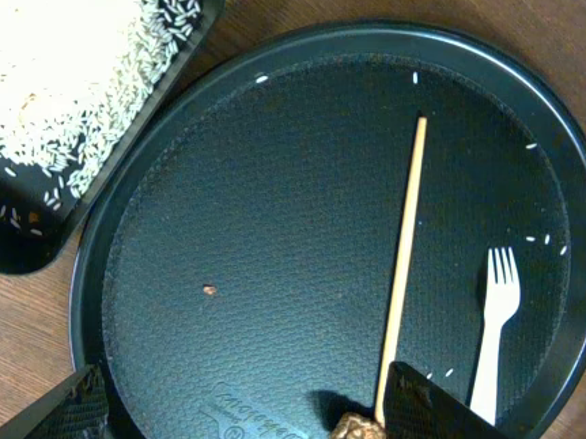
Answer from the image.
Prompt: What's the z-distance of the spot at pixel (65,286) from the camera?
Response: Around 25.4 cm

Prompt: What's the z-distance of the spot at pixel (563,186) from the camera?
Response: Around 32.5 cm

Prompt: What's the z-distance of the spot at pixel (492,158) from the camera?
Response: Around 30.5 cm

